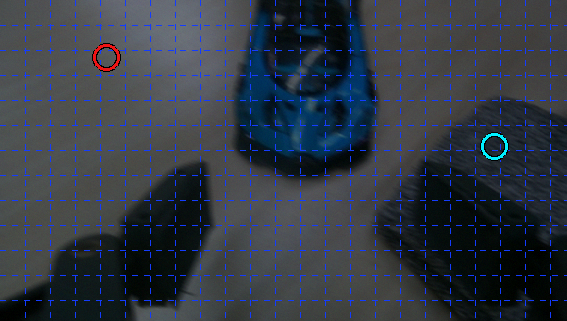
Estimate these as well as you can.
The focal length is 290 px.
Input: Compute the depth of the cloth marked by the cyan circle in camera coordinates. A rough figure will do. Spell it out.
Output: thirteen centimetres
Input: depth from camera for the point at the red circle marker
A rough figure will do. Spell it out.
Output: eighteen centimetres
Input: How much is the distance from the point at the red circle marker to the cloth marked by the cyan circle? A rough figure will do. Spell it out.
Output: twenty-two centimetres
